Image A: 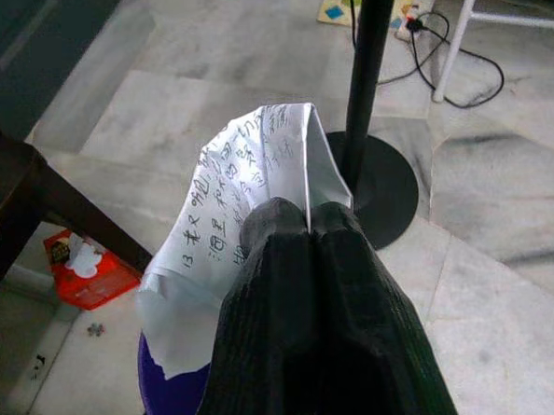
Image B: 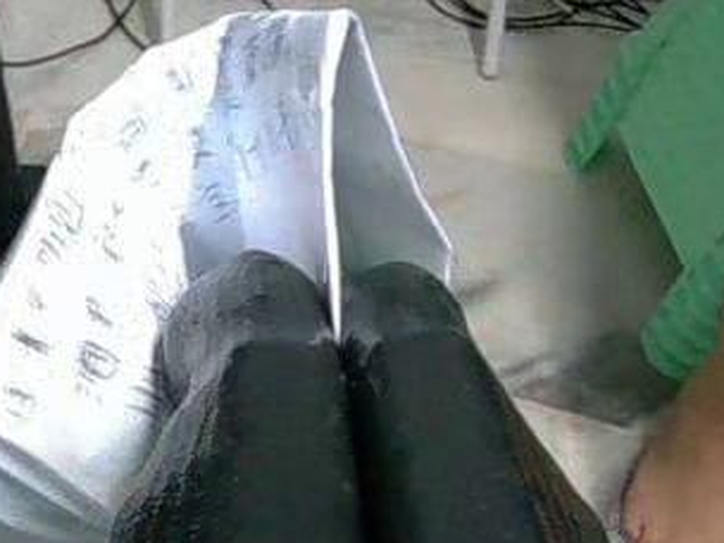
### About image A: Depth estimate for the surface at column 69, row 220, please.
That's 484 mm.

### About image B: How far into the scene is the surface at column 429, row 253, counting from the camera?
131 mm or so.

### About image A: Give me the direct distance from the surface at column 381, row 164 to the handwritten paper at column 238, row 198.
The distance is about 739 mm.

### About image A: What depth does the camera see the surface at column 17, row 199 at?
Roughly 383 mm.

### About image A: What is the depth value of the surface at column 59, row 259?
686 mm or so.

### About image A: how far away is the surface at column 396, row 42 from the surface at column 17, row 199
They're about 928 mm apart.

